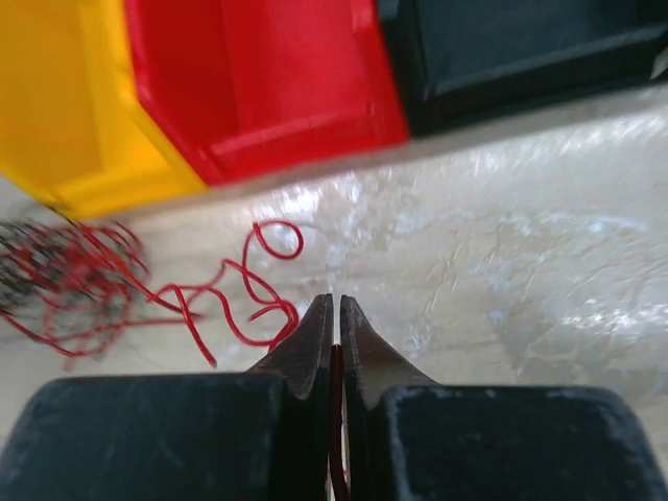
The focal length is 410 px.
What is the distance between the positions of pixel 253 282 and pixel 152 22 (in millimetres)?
155

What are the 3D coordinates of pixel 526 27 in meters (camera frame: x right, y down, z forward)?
(0.095, -0.118, 0.209)

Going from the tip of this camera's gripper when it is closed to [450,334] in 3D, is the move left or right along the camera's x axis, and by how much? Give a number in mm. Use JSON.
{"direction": "right", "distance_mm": 63}

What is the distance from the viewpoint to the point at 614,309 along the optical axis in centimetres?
20.6

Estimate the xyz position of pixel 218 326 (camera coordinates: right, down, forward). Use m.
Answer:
(-0.085, 0.048, 0.283)

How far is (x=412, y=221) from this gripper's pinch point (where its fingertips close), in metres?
0.10

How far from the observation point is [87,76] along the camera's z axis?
30.2 centimetres

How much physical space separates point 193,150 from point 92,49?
6.46 inches

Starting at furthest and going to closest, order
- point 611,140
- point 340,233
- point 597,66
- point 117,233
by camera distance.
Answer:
point 117,233 → point 340,233 → point 611,140 → point 597,66

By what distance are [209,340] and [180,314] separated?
30 millimetres

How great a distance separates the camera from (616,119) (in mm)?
201

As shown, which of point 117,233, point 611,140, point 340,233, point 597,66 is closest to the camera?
point 597,66

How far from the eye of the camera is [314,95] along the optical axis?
248 millimetres

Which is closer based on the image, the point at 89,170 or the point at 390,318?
the point at 390,318

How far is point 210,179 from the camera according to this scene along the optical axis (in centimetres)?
23.6

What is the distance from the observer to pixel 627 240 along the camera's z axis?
20.2cm

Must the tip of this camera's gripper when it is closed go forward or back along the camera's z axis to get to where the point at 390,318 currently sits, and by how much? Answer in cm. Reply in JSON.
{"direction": "forward", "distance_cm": 9.4}

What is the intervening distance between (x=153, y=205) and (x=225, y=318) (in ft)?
0.32

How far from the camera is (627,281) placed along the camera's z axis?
203 millimetres

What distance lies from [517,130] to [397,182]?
6.9cm

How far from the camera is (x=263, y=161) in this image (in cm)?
22.5

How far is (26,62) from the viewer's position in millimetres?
261

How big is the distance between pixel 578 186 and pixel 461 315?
0.297ft

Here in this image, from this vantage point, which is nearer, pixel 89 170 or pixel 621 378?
pixel 621 378

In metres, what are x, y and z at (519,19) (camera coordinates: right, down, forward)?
(0.092, -0.123, 0.210)

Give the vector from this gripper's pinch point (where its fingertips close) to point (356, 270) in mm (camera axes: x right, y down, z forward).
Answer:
(10, -9, 99)
